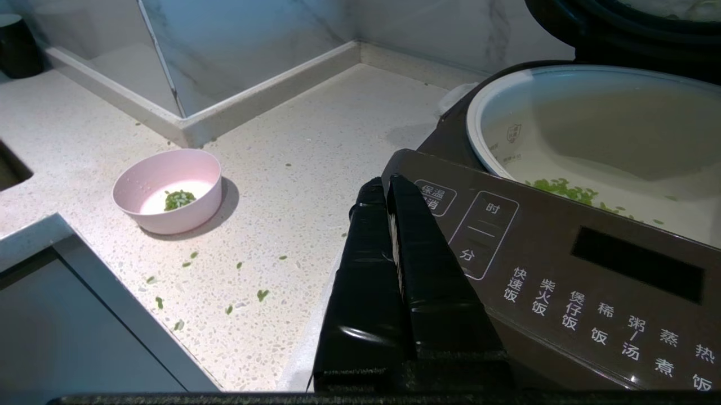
Operator: As seen in the photo, which lies farther from the camera: the spot at pixel (x=681, y=23) or the rice cooker at (x=564, y=270)?
1) the rice cooker at (x=564, y=270) 2) the spot at pixel (x=681, y=23)
Robot: 2)
Operator: camera to the spot at pixel (x=422, y=34) distance pls
1) 103.4 cm 2) 66.8 cm 3) 247.9 cm 4) 160.1 cm
Robot: 2)
Operator: Tell me the distance from the viewpoint to the spot at pixel (x=570, y=333).
1) 21.5 cm 2) 12.5 cm
Robot: 2)
